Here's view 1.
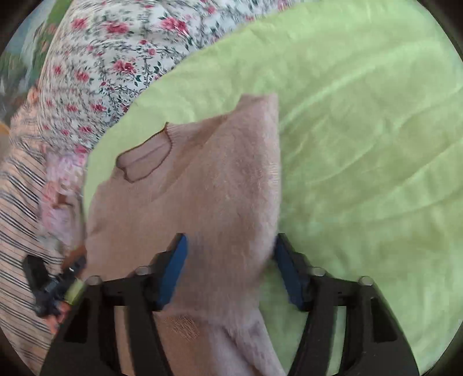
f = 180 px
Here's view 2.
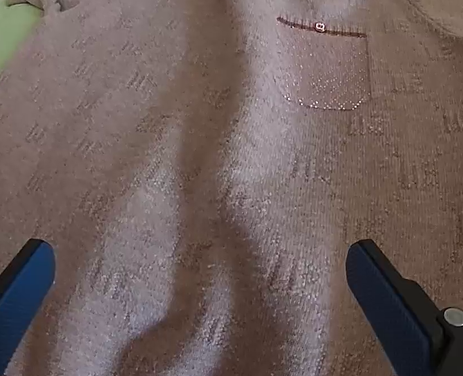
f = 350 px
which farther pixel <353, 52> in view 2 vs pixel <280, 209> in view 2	Pixel <353, 52> in view 2
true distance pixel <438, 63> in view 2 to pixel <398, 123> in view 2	68 mm
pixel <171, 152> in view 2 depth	192 mm
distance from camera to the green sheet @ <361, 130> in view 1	102 mm
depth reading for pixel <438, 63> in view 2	200 mm
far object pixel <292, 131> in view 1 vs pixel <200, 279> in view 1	Pixel <292, 131> in view 1
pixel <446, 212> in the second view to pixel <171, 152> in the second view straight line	149 mm
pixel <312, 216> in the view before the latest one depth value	108 mm
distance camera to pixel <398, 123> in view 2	184 mm
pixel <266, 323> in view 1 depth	95 mm
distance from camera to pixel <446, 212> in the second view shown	149 mm
